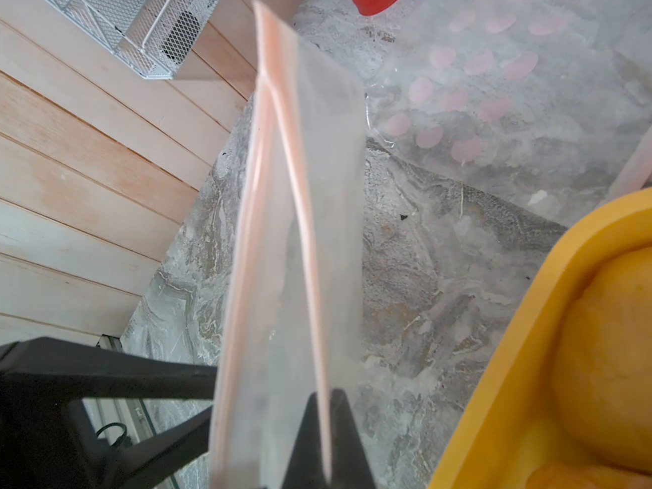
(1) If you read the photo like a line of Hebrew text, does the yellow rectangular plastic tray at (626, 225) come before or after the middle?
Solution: before
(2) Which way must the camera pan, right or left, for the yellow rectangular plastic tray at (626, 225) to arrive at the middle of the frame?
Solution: right
